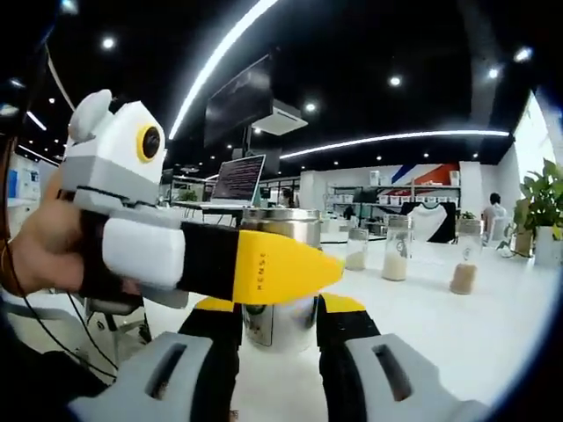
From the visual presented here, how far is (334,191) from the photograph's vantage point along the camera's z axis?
5658 mm

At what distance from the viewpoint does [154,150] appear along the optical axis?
102 mm

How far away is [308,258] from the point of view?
6.7 cm

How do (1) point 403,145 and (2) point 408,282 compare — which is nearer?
(2) point 408,282

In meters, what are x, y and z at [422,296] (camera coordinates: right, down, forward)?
(0.221, 0.132, 0.199)

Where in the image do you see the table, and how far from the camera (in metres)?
[427, 286], 0.234 metres

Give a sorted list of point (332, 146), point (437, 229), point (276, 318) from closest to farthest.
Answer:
point (276, 318), point (437, 229), point (332, 146)

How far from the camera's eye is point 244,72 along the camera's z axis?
752mm

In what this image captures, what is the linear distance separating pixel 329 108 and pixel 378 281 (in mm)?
3624

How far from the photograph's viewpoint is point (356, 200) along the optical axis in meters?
3.791

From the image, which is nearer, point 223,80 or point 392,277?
point 392,277

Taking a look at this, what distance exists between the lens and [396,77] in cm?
150.9

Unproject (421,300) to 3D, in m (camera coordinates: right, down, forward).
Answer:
(0.208, 0.130, 0.188)

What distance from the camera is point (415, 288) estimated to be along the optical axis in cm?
23.1

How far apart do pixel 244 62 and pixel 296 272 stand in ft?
9.771

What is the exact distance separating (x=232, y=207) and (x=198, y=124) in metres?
4.178

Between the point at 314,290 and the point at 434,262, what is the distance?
545 millimetres

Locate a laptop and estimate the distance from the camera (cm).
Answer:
[237, 180], 87.8 cm

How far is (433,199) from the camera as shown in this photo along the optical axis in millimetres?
3514
